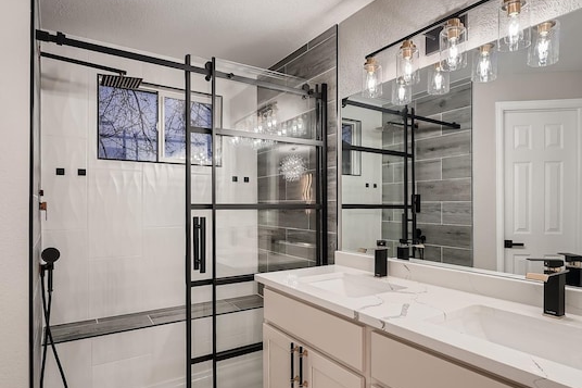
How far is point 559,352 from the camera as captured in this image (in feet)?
3.27

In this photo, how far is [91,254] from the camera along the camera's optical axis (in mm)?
2514

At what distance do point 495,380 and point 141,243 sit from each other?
97.0 inches

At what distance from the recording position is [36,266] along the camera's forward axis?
1.68 m

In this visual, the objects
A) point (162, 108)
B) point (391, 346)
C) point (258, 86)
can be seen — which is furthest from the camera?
point (162, 108)

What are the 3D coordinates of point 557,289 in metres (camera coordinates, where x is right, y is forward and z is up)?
(0.84, 1.07, -0.30)

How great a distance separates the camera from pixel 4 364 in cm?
106

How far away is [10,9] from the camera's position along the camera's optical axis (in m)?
1.12

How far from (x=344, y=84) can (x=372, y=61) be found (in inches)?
11.4

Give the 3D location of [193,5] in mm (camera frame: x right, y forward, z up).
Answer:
(-558, 2157, 1087)

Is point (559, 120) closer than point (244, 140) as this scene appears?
Yes

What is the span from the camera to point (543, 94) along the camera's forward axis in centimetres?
128

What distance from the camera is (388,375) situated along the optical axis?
1.09 metres

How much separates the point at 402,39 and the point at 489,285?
128 cm

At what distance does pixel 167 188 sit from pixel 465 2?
89.1 inches

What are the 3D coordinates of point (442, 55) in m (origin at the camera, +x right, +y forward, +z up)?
(0.70, 1.63, 0.63)

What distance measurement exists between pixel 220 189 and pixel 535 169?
5.00ft

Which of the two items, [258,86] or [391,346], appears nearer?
[391,346]

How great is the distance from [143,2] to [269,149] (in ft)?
3.55

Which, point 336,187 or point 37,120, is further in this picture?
point 336,187

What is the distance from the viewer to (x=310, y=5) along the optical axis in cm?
214

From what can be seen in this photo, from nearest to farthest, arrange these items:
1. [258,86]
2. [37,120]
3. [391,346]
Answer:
[391,346], [37,120], [258,86]

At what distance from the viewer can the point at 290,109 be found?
233 cm
